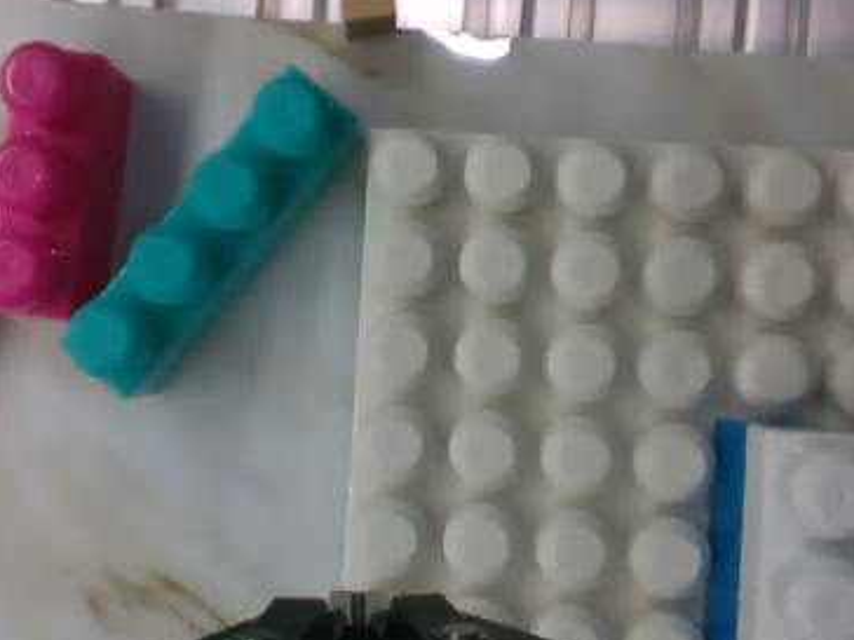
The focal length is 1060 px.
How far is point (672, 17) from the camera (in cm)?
40.1
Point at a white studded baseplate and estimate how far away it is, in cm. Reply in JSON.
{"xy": [622, 291], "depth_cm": 36.1}
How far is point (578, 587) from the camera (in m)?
0.353
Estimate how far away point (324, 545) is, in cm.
39.5
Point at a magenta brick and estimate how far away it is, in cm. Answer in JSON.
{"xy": [45, 261], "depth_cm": 34.8}
